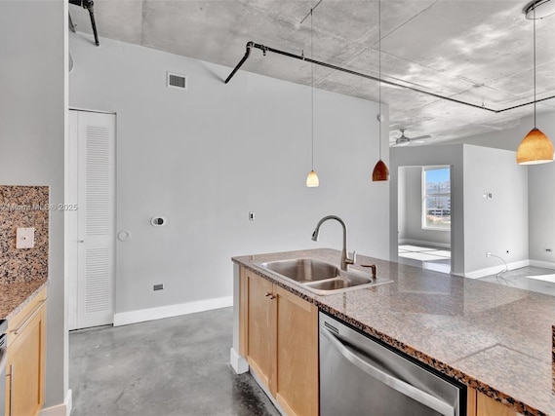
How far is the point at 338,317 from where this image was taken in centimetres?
135

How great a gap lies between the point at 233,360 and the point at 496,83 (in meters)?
5.63

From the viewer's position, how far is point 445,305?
1428 mm

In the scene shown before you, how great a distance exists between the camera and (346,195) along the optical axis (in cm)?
537

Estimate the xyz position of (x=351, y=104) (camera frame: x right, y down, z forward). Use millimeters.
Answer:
(1325, -1861, 5472)

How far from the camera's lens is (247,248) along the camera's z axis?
434 centimetres

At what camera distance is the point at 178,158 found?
380 centimetres

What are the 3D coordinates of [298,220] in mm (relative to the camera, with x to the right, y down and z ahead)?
(335, 203, 4817)

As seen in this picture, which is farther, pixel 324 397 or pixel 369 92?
pixel 369 92

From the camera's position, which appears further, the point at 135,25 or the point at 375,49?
the point at 375,49

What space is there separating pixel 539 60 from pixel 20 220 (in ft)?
19.8

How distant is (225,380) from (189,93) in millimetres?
3342

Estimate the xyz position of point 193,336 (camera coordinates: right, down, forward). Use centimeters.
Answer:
(-90, 138, 318)

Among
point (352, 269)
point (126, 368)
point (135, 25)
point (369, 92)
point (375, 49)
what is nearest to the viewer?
point (352, 269)

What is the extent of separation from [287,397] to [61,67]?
249cm

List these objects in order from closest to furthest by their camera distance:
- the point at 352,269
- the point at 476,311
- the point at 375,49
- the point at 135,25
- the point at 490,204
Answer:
the point at 476,311
the point at 352,269
the point at 135,25
the point at 375,49
the point at 490,204

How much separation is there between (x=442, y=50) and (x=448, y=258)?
592 centimetres

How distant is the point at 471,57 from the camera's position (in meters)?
4.07

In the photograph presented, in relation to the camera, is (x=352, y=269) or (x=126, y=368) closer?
(x=352, y=269)

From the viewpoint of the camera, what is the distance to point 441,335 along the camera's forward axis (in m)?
1.10

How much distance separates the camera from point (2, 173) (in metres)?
1.73

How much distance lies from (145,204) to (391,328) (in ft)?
10.6

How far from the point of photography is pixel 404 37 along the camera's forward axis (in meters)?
3.54
